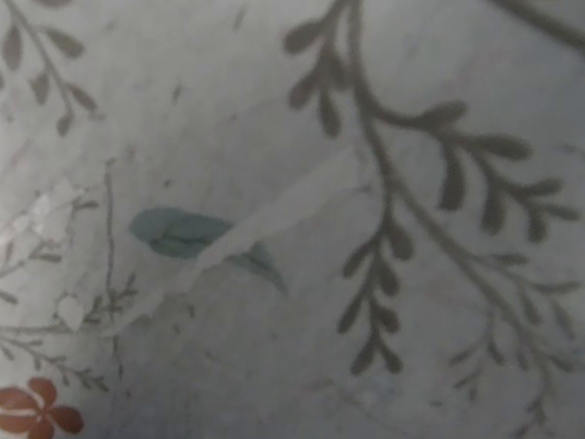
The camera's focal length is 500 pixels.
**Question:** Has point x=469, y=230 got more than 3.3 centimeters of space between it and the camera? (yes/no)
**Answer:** yes

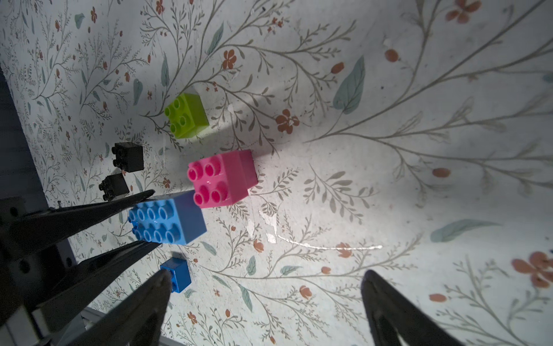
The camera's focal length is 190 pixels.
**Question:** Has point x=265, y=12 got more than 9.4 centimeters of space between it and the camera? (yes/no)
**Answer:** yes

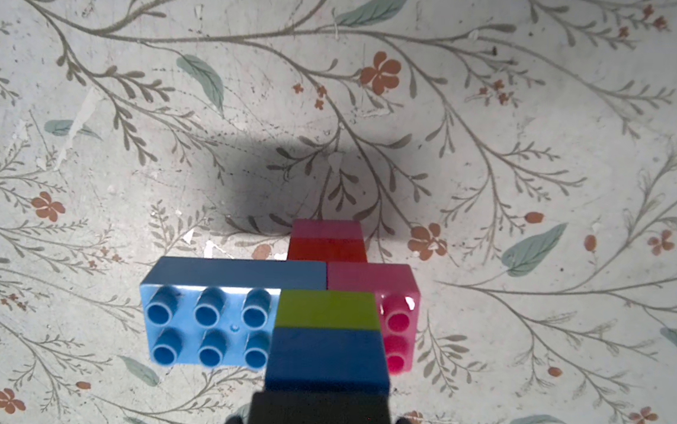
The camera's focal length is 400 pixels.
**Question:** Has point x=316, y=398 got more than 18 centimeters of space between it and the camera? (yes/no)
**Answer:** no

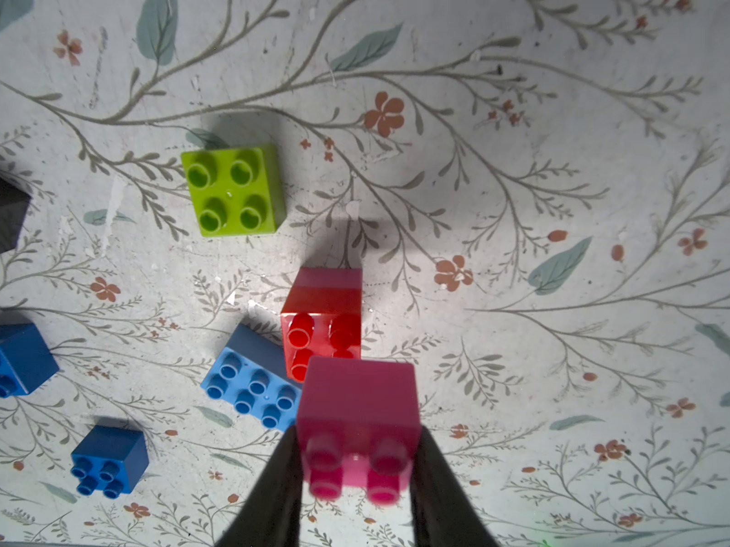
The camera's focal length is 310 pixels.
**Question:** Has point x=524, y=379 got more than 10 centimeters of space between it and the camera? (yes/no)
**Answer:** yes

